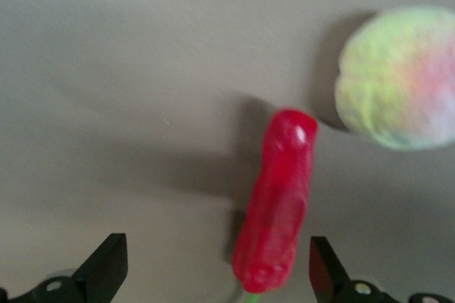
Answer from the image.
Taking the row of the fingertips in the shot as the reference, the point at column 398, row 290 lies below it.
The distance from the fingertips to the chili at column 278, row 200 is 44mm.
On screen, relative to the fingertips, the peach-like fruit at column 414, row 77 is higher.
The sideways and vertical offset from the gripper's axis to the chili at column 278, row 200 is 33mm right and 24mm up.
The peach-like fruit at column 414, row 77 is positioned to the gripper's right.
